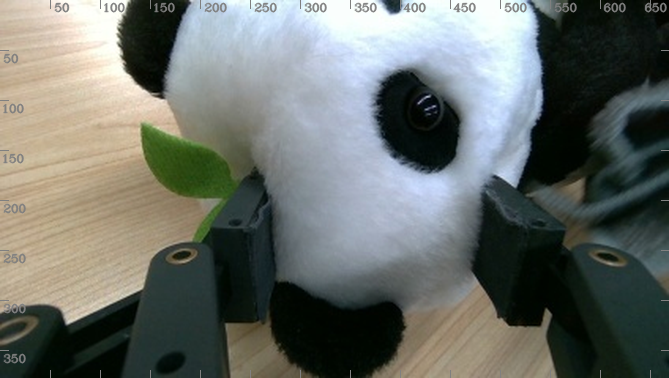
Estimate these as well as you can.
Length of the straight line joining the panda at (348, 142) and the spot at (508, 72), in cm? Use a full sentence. From the panda at (348, 142) to the spot at (508, 72) it is 4.1 centimetres.
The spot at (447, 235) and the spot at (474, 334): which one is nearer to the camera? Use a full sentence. Comparing the spot at (447, 235) with the spot at (474, 334), the nearer to the camera is the spot at (447, 235).
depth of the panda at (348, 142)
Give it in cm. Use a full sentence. Relative to the camera, the panda at (348, 142) sits at a depth of 7.1 centimetres.
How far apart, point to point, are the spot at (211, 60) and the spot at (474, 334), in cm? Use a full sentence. The 3D distance between the spot at (211, 60) and the spot at (474, 334) comes to 14.9 centimetres.
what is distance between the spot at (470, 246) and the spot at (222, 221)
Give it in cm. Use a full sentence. Between the spot at (470, 246) and the spot at (222, 221), the distance is 5.7 centimetres.
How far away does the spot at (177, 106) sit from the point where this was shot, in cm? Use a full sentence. The spot at (177, 106) lies at roughly 9.8 centimetres from the camera.
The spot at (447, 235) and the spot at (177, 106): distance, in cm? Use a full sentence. Taking depth into account, the spot at (447, 235) and the spot at (177, 106) are 8.1 centimetres apart.
